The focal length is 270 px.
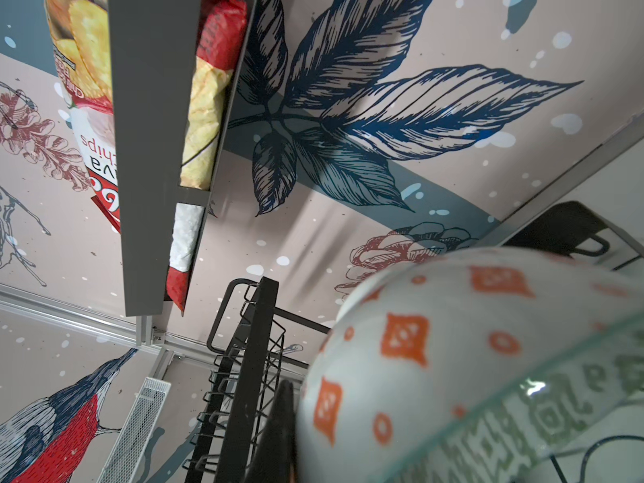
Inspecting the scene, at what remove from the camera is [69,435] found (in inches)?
20.11

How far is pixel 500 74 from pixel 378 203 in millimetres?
176

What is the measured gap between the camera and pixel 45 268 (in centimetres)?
52.2

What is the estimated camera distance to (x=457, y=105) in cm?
29.3

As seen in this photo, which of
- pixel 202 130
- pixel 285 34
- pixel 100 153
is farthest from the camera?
pixel 285 34

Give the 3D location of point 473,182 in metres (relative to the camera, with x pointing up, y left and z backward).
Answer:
(0.068, -0.185, -0.348)

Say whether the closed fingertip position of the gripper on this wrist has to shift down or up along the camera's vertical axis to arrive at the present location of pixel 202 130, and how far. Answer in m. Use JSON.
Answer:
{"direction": "up", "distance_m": 0.111}

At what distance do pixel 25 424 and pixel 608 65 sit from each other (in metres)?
0.99

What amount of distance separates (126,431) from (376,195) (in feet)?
2.06

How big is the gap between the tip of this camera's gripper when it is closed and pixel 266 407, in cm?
21.9

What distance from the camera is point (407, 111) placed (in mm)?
301

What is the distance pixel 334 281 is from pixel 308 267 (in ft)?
0.19

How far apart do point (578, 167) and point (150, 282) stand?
1.514ft

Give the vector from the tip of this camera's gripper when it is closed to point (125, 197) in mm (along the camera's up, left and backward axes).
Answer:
(77, 126, -80)

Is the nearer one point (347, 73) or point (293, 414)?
point (293, 414)

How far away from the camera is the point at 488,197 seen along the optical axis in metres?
0.36

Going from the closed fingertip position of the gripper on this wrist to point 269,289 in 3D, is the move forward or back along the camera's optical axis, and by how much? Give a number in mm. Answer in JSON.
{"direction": "forward", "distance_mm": 170}

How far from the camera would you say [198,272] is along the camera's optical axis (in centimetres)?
51.4

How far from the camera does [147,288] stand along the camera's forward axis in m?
0.26

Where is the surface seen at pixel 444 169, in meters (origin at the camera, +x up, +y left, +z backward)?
(0.082, -0.148, -0.340)

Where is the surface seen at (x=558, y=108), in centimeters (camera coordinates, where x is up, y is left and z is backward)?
(12.5, -23.5, -28.6)

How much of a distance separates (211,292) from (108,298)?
24.8cm

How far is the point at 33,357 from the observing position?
1.785ft

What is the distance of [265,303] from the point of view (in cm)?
25.2

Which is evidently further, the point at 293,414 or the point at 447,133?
the point at 447,133

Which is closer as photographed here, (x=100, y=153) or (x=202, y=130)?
(x=202, y=130)

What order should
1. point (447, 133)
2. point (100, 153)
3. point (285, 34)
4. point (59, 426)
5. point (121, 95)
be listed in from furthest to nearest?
1. point (59, 426)
2. point (447, 133)
3. point (285, 34)
4. point (100, 153)
5. point (121, 95)
